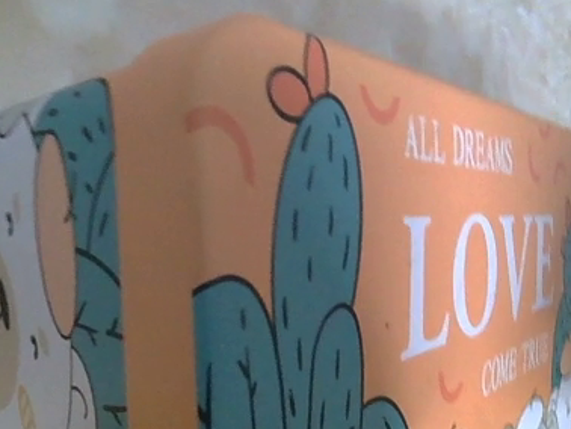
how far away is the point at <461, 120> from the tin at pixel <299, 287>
5.9 centimetres
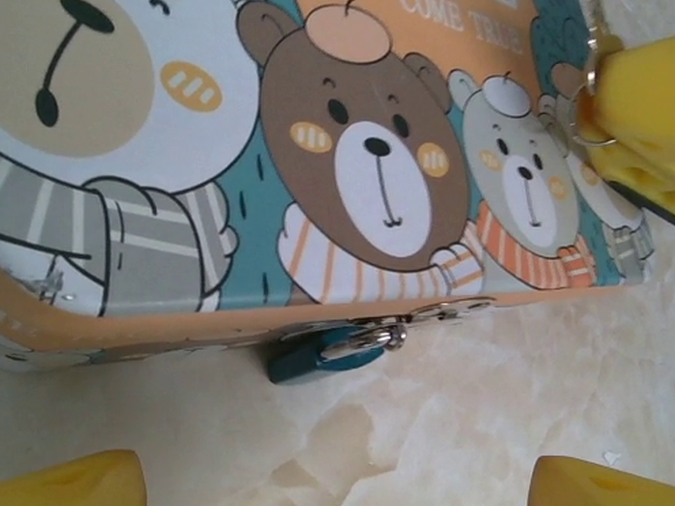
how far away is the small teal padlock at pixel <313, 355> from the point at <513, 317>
13.2 centimetres
